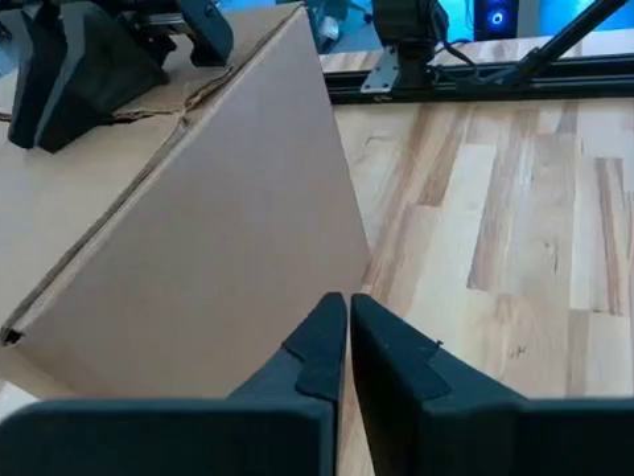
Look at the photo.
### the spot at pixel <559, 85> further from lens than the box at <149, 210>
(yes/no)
Yes.

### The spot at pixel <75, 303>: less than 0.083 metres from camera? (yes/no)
No.

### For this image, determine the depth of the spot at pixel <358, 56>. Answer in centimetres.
Roughly 79.8 centimetres.

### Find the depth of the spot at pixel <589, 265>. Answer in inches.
Roughly 15.8 inches.

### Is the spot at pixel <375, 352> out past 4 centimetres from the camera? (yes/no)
Yes.

